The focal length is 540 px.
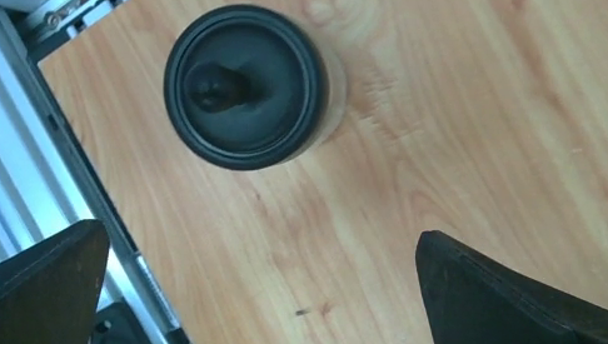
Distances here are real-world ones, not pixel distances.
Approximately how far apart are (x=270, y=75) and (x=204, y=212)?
147mm

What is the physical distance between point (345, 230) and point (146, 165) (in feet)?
0.413

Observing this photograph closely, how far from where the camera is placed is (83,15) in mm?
340

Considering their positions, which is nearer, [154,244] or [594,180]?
[594,180]

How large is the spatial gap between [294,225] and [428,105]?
3.94 inches

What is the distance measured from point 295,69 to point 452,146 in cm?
13.2

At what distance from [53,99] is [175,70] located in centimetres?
19.2

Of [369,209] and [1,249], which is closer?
[369,209]

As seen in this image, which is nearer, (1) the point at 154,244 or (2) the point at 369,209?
(2) the point at 369,209

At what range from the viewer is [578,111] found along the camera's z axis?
11.25 inches

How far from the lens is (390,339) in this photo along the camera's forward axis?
1.032 ft

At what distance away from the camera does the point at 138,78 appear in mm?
319

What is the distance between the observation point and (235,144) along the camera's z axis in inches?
7.96

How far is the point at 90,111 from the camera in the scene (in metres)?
0.326

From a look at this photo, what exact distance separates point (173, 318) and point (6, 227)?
12.6cm

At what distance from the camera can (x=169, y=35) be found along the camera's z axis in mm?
313

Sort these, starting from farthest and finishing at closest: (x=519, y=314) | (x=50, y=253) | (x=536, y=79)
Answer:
(x=536, y=79) > (x=50, y=253) > (x=519, y=314)

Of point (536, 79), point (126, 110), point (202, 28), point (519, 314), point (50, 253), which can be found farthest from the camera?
point (126, 110)

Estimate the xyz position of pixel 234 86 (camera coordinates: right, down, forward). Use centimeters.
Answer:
(-2.3, -2.8, 17.8)

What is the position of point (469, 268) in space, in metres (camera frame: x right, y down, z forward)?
(0.035, 0.020, 0.116)

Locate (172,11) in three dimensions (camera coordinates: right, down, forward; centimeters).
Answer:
(-7.8, -9.4, 31.1)

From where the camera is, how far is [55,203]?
33.5 cm

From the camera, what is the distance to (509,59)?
28.7cm
